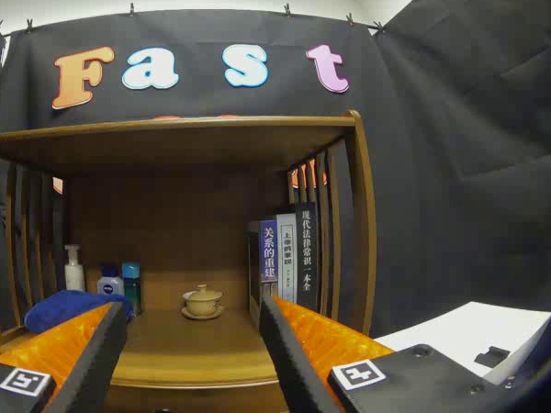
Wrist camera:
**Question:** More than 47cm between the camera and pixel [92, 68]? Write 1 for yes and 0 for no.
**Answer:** 1

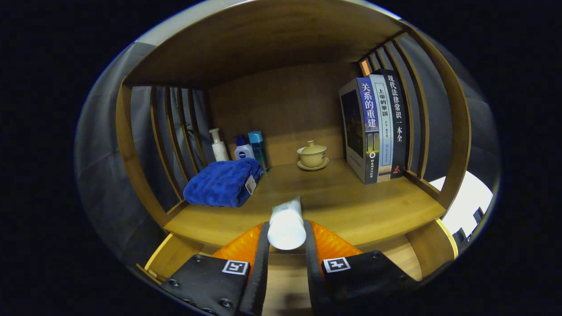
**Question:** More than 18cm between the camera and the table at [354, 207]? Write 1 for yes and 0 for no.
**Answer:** 1

